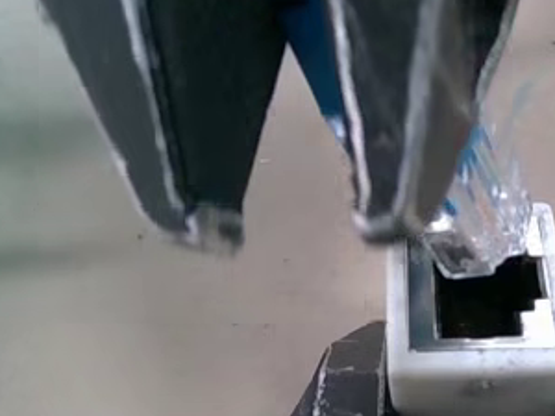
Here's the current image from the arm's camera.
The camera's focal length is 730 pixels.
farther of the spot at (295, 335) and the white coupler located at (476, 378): the spot at (295, 335)
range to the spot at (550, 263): 7.1 cm
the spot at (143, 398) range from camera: 10.4 cm
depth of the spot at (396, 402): 6.8 cm
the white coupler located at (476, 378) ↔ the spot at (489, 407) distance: 0.5 cm
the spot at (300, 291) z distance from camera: 11.1 cm
